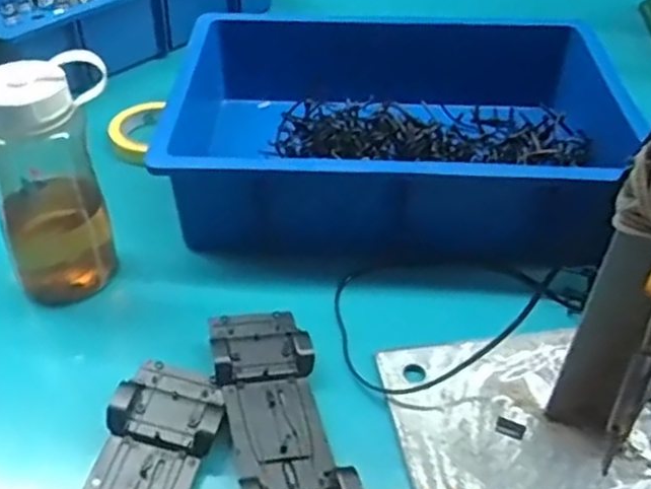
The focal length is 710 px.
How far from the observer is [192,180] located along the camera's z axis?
625 mm

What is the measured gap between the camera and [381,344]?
0.598 m

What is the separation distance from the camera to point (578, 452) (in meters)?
0.528

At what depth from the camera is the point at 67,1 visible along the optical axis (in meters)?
1.022

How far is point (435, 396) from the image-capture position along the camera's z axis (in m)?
0.553

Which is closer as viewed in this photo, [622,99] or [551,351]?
[551,351]

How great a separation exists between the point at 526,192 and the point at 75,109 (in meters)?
0.386

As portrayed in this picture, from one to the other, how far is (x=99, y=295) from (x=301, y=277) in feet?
0.620

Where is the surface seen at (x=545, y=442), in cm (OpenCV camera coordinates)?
(16.1, 14.5, 53.2)

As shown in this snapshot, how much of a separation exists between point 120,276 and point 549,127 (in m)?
0.472

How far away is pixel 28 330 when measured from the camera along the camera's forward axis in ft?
2.103

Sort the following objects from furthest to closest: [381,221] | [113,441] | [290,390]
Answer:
1. [381,221]
2. [290,390]
3. [113,441]

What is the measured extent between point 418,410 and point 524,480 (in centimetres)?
8.8

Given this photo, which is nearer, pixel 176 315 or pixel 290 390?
pixel 290 390

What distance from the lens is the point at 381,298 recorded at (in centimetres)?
65.1

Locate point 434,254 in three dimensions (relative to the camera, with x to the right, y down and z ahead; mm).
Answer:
(100, 9, 660)

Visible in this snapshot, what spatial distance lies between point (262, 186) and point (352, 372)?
17.8cm

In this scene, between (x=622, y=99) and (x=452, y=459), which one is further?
(x=622, y=99)

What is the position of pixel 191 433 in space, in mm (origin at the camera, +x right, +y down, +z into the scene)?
(-97, 135, 505)

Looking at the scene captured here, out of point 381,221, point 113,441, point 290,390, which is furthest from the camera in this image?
point 381,221

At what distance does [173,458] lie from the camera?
1.626 ft

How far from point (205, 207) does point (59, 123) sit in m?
0.153

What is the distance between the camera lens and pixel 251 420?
1.704ft
